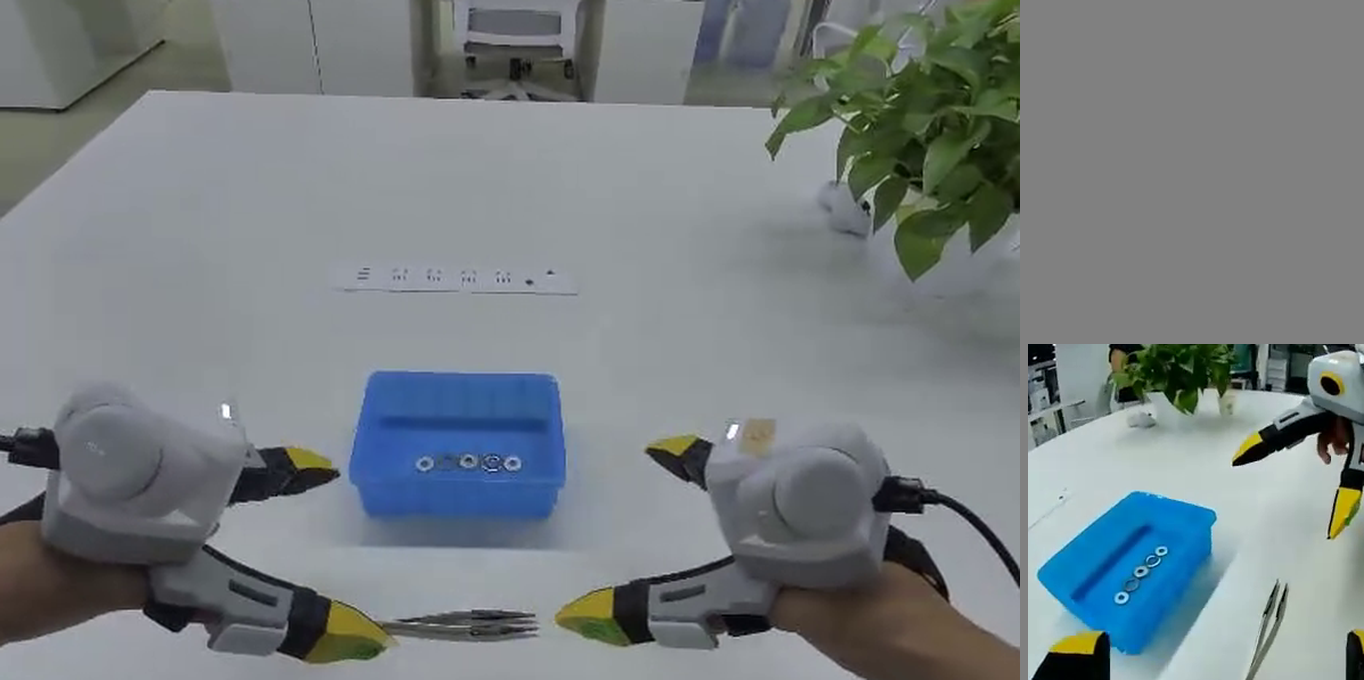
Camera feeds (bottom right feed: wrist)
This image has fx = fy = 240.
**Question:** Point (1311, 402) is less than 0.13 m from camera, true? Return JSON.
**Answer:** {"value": false}

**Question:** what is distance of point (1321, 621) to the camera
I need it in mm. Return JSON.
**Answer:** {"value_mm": 187}

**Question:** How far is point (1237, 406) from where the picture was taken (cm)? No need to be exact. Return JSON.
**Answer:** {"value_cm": 104}

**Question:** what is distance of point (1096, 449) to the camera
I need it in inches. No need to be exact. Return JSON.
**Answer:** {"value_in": 26}

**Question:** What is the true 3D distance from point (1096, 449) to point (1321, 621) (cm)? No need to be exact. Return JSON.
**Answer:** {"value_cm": 69}

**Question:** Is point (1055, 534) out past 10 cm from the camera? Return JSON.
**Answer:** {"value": true}

